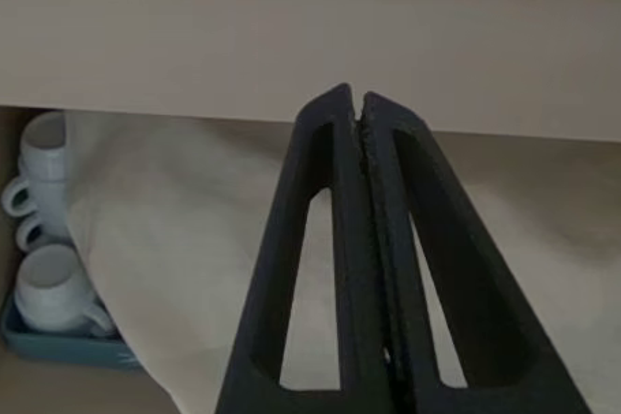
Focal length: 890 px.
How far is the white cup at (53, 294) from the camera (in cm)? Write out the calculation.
True size ~ 8.1 cm
Edges: (31, 251), (74, 334)
Apparent size = sqrt((74 - 31)**2 + (334 - 251)**2) = 93 px
Distance from the camera = focal length * true size / apparent size = 890 * 8.1 / 93 = 77.5 cm
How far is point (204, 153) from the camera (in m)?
0.71
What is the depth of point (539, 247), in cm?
64.3
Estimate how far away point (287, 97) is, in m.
0.43
